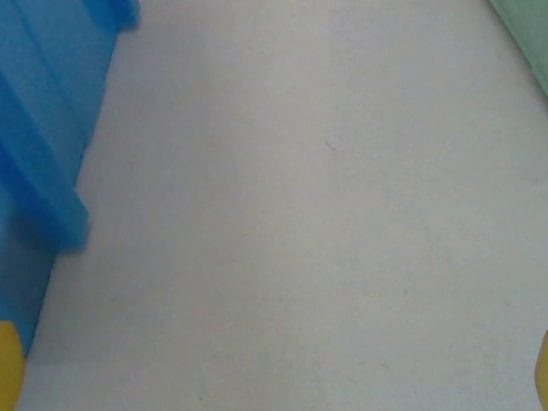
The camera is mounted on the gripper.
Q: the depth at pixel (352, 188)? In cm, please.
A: around 20.0 cm
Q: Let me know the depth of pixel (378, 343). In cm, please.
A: around 16.5 cm
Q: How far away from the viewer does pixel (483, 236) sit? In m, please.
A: around 0.182 m
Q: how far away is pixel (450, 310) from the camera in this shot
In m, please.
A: around 0.168 m
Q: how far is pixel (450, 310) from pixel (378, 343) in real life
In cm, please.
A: around 2.6 cm
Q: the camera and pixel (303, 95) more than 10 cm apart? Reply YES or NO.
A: YES
